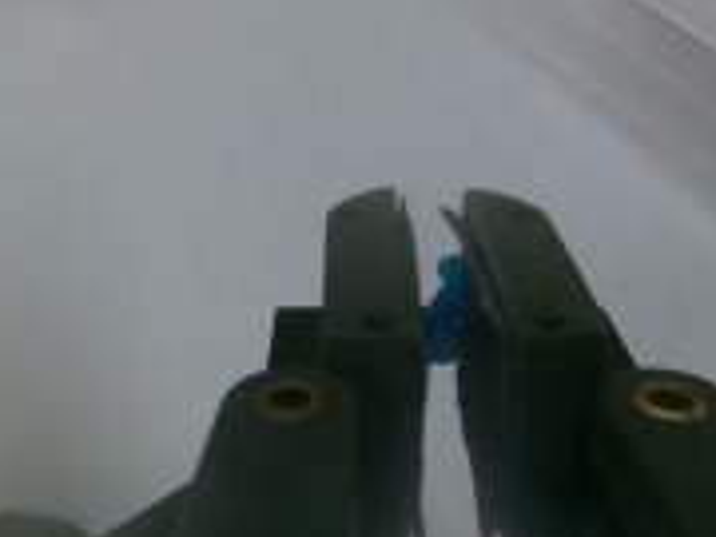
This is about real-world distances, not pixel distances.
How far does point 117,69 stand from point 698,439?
22.5 cm

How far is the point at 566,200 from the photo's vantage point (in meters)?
0.200

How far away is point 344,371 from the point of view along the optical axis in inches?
3.06

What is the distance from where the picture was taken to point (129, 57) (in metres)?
0.258

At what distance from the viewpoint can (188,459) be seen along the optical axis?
0.186m

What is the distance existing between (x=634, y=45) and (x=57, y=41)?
17.4 cm

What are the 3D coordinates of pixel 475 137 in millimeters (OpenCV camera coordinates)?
(29, -33, 215)

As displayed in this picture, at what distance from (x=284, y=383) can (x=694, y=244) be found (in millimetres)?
139

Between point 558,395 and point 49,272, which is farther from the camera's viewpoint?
point 49,272

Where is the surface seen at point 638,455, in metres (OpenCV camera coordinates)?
(0.021, 0.014, 0.064)

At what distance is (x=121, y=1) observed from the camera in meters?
0.273

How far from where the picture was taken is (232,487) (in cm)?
6.2

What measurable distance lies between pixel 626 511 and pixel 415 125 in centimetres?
16.5

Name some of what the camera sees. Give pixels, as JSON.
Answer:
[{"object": "small blue pushpin", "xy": [443, 300]}]

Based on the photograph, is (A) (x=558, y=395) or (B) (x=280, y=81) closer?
(A) (x=558, y=395)

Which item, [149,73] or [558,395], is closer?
[558,395]

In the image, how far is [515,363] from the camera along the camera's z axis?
7.7 centimetres

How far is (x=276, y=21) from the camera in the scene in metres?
0.253
